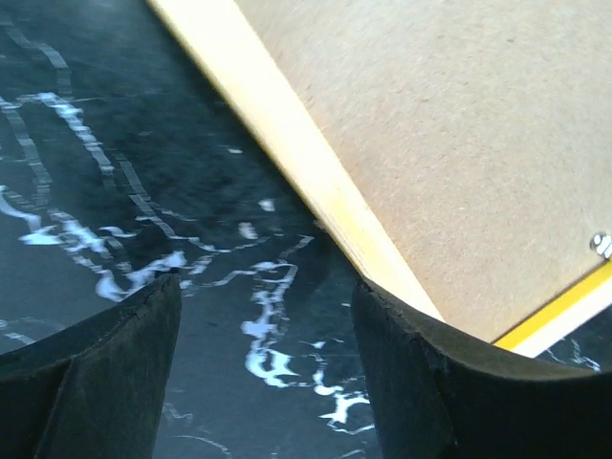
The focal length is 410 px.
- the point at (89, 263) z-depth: 13.3 centimeters.
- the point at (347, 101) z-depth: 13.6 centimeters.
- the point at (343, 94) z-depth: 13.4 centimeters.
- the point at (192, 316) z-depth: 15.4 centimeters.
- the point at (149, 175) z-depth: 12.7 centimeters.
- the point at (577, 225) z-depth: 19.4 centimeters.
